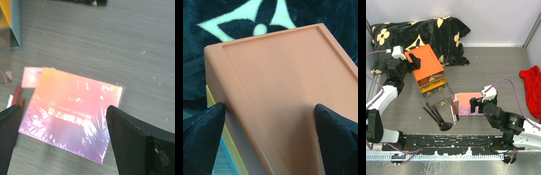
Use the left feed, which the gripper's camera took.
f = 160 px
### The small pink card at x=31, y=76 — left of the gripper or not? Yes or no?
Yes.

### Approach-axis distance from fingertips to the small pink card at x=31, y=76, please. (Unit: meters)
Looks like 0.170 m.

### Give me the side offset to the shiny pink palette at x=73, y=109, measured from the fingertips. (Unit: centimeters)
Roughly 1.9 cm to the right.

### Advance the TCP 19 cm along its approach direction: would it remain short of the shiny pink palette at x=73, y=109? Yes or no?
No.

